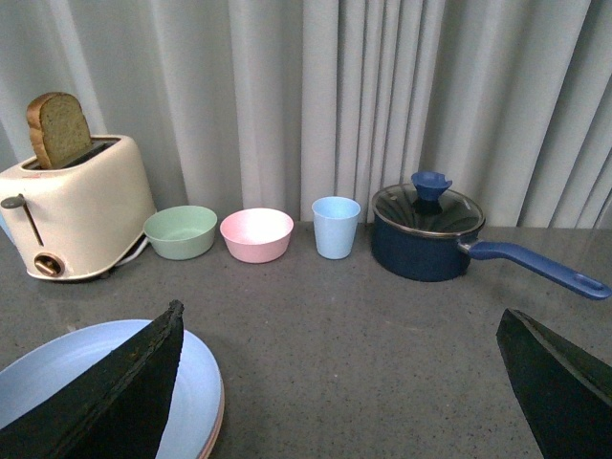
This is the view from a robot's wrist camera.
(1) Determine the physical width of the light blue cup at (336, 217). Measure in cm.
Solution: The physical width of the light blue cup at (336, 217) comes out to 6.3 cm.
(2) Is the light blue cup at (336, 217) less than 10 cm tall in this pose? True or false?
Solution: True.
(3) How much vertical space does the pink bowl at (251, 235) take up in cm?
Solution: In this pose, the height of the pink bowl at (251, 235) is 4.6 cm.
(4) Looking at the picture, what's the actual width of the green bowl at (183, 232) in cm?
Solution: The breadth of the green bowl at (183, 232) is about 11.5 cm.
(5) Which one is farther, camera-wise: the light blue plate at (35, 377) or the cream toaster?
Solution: Of the light blue plate at (35, 377) and the cream toaster, the one with the larger depth is the cream toaster.
